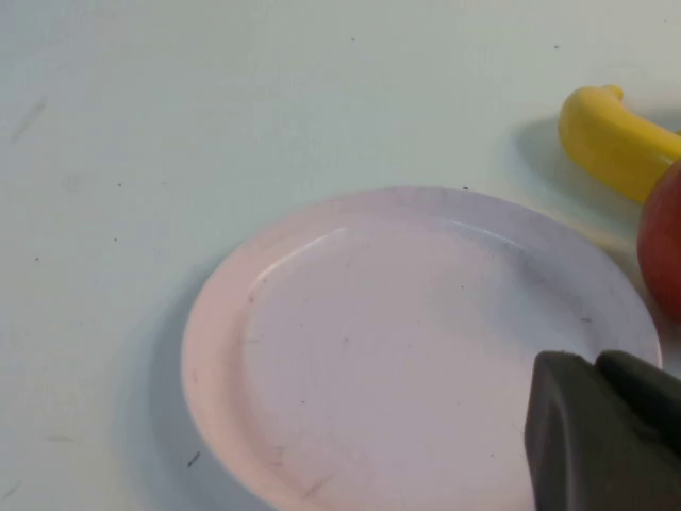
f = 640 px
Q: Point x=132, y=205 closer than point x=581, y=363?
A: No
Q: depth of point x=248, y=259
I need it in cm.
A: 30.6 cm
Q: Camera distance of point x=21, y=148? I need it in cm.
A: 40.6 cm
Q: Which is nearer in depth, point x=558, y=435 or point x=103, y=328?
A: Point x=558, y=435
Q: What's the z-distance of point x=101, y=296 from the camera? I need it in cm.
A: 31.4 cm
